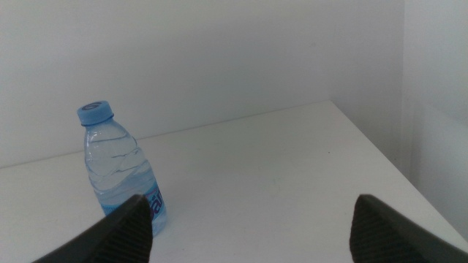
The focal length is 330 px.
The arm's lateral step to align the jaws with the bottle at pixel (121, 174) is 122mm to the left.
